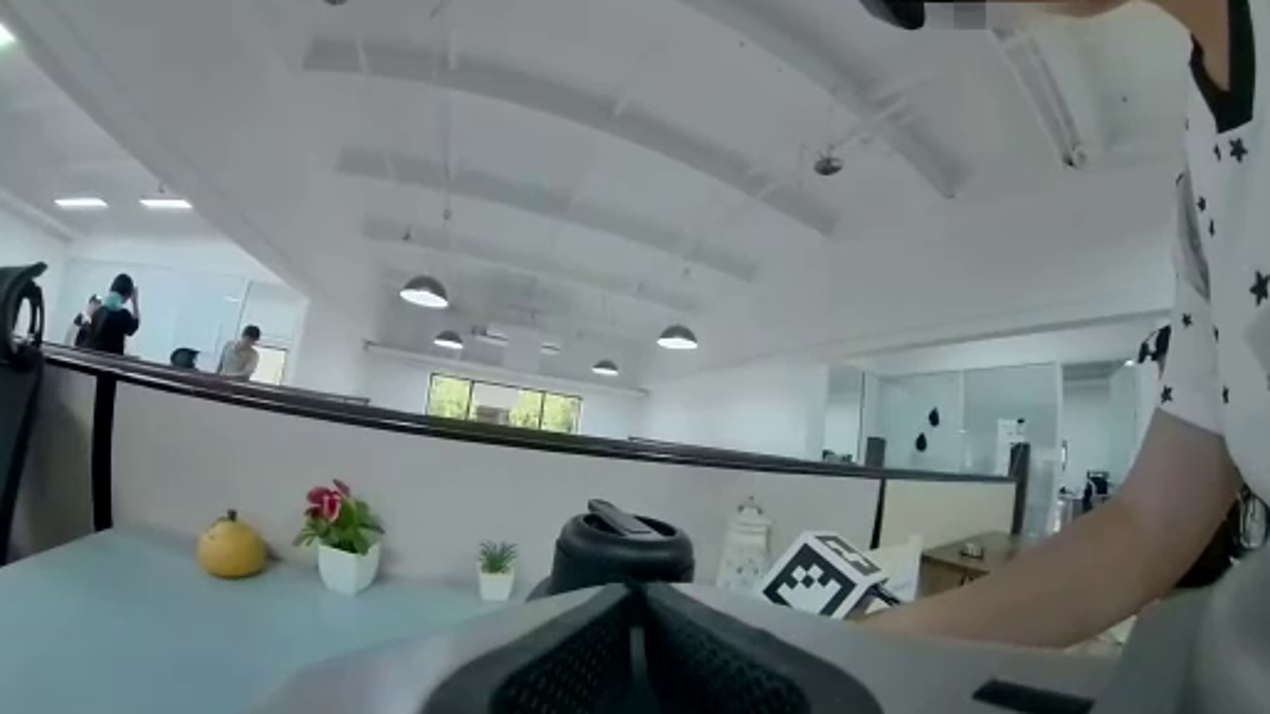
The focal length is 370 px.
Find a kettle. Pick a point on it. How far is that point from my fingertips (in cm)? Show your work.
Where the fingertips would meet: pixel (654, 575), depth ≈ 11.0 cm
Kettle: pixel (606, 549), depth ≈ 22.0 cm
Ahead = object depth - fingertip depth = 22.0 - 11.0 = 11.0 cm
Right of the fingertips ≈ -2.2 cm
Down from the fingertips ≈ 3.6 cm
Distance = √(ahead² + right² + down²) = √(11.0² + (-2.2)² + 3.6²) = 11.8 cm
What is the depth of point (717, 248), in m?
4.656
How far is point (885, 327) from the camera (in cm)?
329.2
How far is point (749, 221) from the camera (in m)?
3.941
